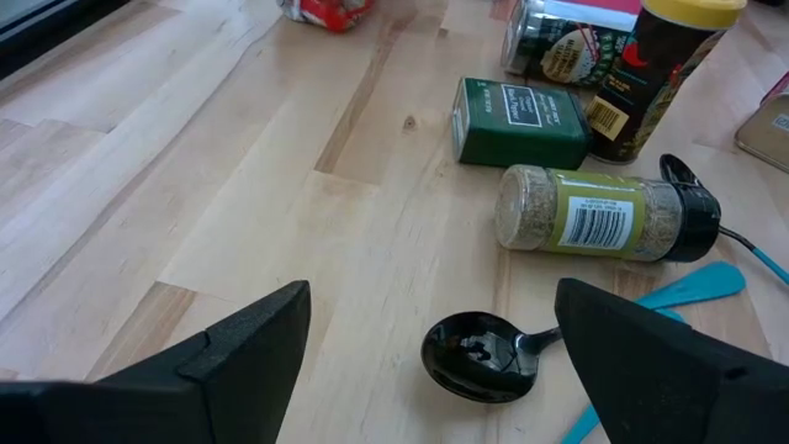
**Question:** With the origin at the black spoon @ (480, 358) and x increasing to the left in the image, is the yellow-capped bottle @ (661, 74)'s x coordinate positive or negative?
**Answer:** Negative.

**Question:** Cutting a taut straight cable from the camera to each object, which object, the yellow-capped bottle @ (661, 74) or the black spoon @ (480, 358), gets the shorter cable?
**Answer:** The black spoon.

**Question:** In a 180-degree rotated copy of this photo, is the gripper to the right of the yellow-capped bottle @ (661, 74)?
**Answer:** Yes.

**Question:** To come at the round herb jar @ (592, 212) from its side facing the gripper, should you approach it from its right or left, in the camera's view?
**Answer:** Left.

